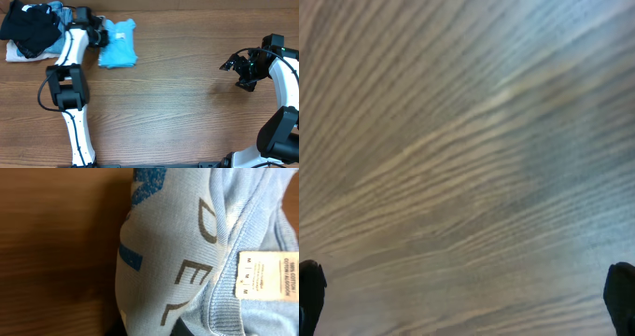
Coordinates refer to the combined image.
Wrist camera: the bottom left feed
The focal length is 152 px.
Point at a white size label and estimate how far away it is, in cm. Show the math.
Pixel: (264, 276)
Edges: (266, 300), (267, 251)
Apparent size = sqrt((267 - 266)^2 + (300 - 251)^2) = 49 px
Physical size: about 5.0 cm
Depth = focal length * physical size / apparent size = 152 * 5.0 / 49 = 15.5 cm
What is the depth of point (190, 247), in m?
0.066
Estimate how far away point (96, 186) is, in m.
0.115
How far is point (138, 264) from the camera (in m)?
0.068
